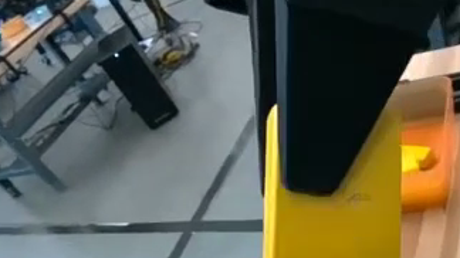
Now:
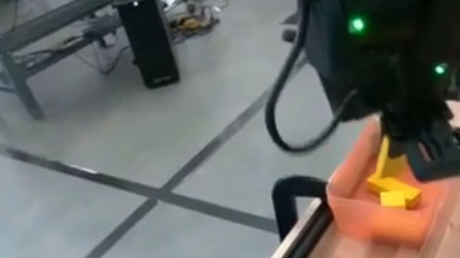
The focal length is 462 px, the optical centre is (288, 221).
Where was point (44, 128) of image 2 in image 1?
[70, 197]
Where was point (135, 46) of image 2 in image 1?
[128, 94]
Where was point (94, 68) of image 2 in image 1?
[98, 127]
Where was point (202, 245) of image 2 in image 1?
out of view
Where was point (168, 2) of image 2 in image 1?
[146, 43]
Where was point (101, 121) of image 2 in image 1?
[118, 174]
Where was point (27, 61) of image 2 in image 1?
[36, 141]
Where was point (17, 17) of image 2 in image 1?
[16, 103]
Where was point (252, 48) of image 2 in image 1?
[237, 60]
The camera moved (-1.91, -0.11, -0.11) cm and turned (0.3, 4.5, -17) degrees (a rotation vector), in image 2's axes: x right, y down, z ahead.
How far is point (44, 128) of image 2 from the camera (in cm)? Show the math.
Match in image 1: (70, 197)
Lens distortion: small
Corrected for the turn = (70, 197) rotated by (-0.3, -4.5, 17) degrees = (42, 128)
Shift in x = 42 - 44 = -2 px, too small to triangulate
Depth: about 320.1 cm
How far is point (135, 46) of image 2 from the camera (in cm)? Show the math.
Match in image 1: (128, 94)
Lens distortion: small
Corrected for the turn = (128, 94) rotated by (-0.3, -4.5, 17) degrees = (133, 45)
Shift in x = 133 - 135 = -2 px, too small to triangulate
Depth: about 329.1 cm
